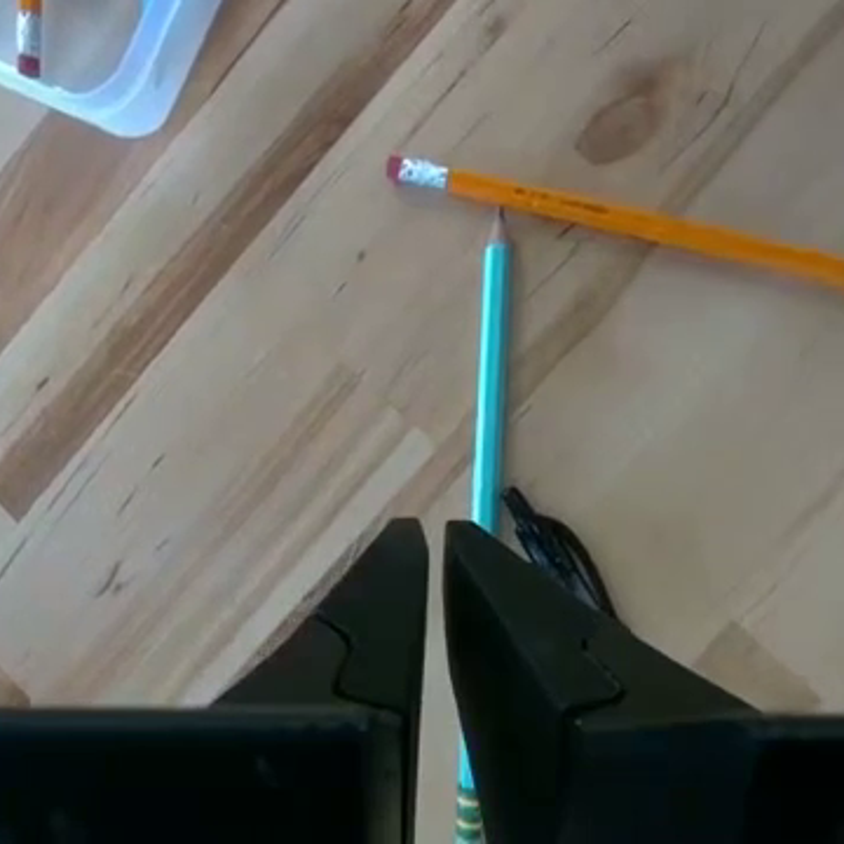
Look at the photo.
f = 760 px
Lining up the fingers on the orange pencil at column 720, row 235 means moving them 8.8 cm to the right and 3.4 cm up.
Compared with the jaws, the teal pencil at column 493, row 352 is off to the right.
Along the tool axis, the teal pencil at column 493, row 352 sits beyond the tool tip by 12.3 cm.
Only counting the approach direction, the orange pencil at column 720, row 235 is forward of the fingertip plane by 12.5 cm.
